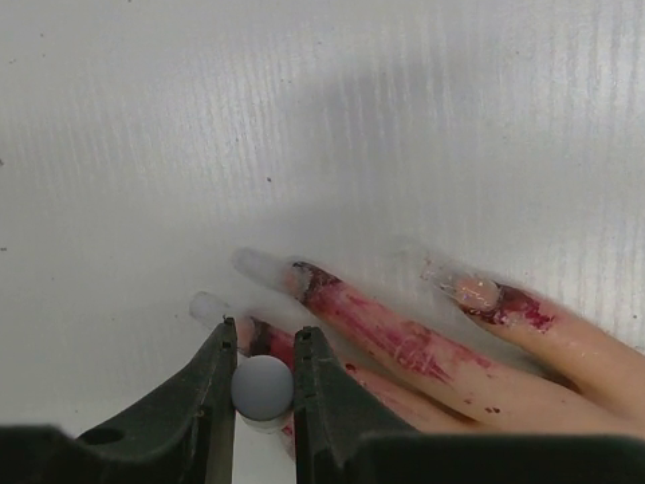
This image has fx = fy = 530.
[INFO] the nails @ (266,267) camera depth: 16.7 cm
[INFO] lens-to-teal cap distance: No teal cap in this image
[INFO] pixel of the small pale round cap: (263,385)
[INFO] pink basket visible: False
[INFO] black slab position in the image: Not in the image
